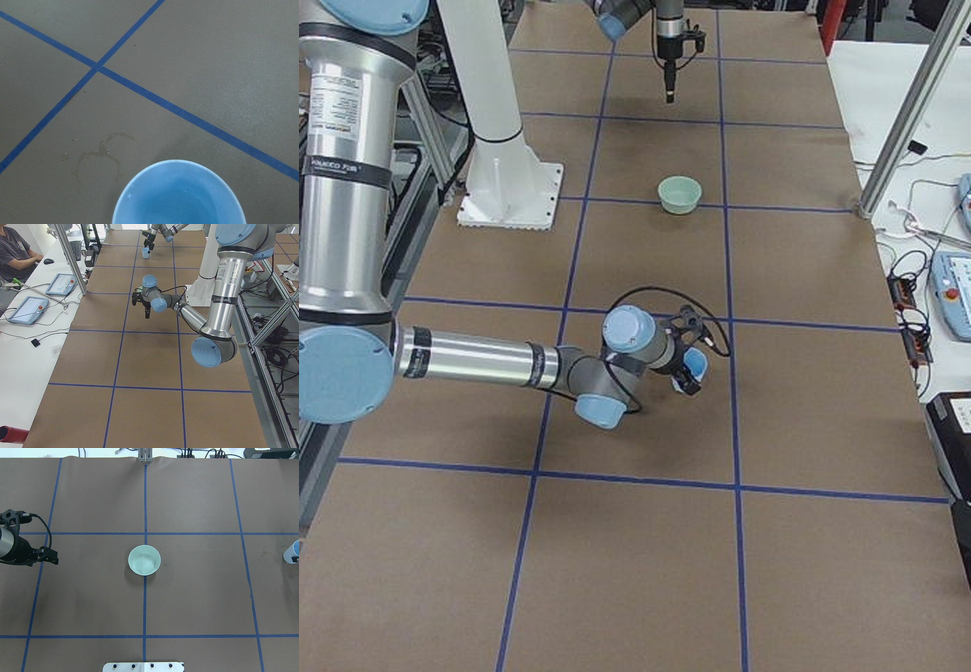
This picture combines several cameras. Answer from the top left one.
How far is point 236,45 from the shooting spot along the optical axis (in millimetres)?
283

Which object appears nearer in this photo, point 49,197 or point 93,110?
point 49,197

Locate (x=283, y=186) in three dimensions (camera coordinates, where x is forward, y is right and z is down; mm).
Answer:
(203, 127, 72)

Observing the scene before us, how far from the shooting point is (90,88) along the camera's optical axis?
0.270 meters

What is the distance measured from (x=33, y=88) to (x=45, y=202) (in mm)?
144

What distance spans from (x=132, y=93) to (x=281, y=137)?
17.0 centimetres

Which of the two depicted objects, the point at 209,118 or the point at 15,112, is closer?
the point at 209,118

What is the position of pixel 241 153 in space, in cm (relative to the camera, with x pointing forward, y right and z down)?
(22.0, 9.4, 4.4)

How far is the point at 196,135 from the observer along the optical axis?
0.763 ft

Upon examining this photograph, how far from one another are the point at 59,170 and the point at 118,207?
0.377 feet

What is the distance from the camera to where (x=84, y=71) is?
0.926 ft

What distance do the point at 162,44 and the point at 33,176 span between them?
0.222 metres

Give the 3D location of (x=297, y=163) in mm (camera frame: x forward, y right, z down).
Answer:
(212, 146, 51)

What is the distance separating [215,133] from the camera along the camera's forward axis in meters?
0.232

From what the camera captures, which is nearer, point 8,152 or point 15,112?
point 8,152

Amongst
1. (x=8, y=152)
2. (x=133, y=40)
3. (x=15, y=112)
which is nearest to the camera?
(x=8, y=152)

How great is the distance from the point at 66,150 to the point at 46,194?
0.156ft

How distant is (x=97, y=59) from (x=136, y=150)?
5.46 inches

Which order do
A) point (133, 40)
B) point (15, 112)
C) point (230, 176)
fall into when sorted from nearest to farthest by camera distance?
point (230, 176), point (15, 112), point (133, 40)

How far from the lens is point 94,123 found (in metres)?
0.248

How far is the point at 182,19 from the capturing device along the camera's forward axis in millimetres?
312

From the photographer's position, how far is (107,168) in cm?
22.3

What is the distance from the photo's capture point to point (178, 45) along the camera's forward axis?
291 millimetres
